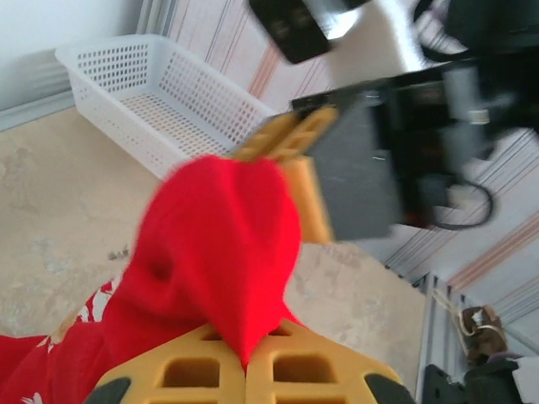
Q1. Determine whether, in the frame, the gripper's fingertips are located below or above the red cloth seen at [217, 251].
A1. Below.

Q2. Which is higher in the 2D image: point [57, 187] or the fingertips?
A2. Point [57, 187].

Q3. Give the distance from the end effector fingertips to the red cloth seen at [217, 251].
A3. Around 2.3 centimeters.

